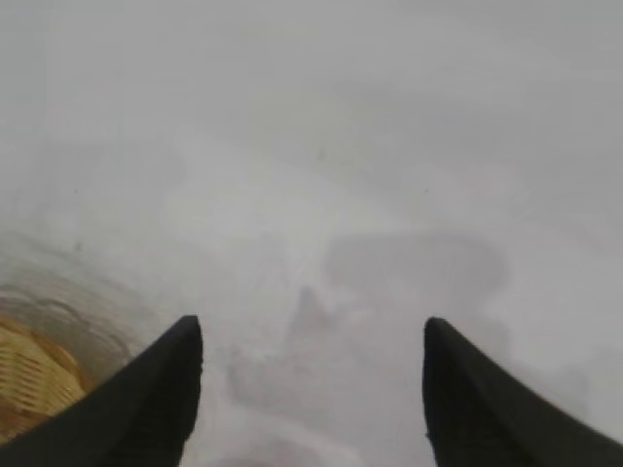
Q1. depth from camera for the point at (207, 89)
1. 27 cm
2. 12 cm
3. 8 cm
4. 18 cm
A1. 1. 27 cm

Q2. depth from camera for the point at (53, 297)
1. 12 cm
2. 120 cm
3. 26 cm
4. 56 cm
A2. 3. 26 cm

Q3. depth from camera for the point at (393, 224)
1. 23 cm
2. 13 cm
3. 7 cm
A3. 1. 23 cm

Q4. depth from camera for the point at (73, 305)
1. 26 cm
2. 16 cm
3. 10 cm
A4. 1. 26 cm

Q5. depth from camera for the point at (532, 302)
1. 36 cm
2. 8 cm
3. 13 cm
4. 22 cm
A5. 4. 22 cm

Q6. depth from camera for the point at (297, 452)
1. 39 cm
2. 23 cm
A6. 2. 23 cm

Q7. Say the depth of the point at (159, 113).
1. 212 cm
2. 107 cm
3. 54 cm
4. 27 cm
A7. 4. 27 cm

